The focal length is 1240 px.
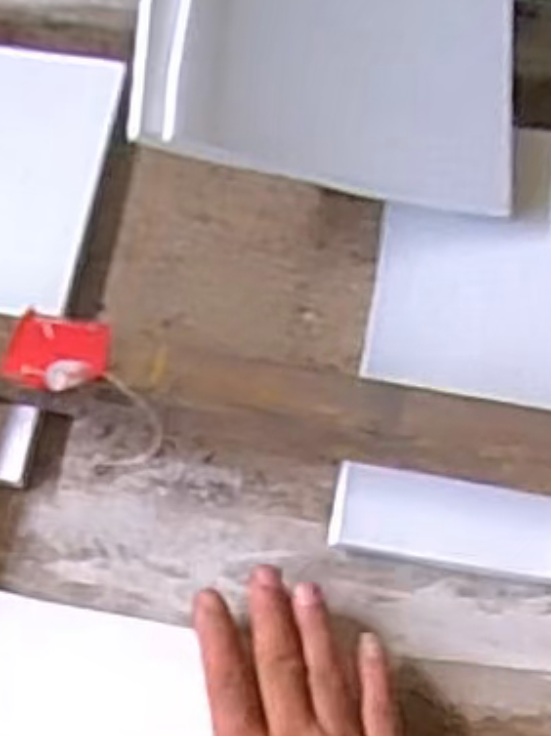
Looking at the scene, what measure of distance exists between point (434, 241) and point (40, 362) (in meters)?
0.228

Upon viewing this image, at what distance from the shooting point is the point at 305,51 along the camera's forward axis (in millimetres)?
672

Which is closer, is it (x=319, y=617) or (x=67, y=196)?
(x=319, y=617)

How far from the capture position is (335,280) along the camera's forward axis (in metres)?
0.676

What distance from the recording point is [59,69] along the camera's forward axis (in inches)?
28.04

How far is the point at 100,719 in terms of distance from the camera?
21.97 inches

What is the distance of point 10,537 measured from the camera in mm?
602

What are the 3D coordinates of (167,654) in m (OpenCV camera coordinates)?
(-0.051, 0.134, 0.574)

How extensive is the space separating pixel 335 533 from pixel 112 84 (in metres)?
0.289

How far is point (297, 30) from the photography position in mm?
674

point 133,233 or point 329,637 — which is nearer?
point 329,637

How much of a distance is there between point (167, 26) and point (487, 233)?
20.4 cm

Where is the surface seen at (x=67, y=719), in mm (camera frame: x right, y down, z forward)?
(-95, 160, 557)

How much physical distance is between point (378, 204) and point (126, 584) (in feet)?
0.820

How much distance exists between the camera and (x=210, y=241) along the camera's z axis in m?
0.687

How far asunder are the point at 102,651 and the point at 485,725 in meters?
0.181

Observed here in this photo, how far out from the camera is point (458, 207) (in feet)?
2.241

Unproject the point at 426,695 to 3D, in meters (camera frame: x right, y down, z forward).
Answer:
(0.071, 0.153, 0.577)

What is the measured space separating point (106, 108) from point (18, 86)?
0.180 ft

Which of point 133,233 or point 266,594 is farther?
point 133,233

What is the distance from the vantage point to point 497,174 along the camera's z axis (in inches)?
26.85
